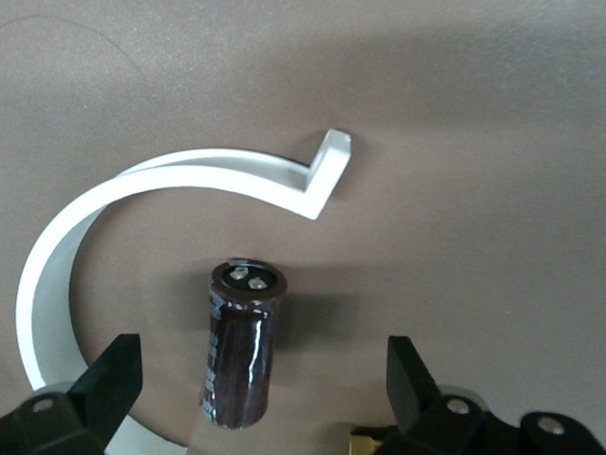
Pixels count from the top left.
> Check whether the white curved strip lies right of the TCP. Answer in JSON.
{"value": false}
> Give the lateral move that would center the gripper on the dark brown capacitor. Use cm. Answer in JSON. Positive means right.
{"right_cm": -0.7}
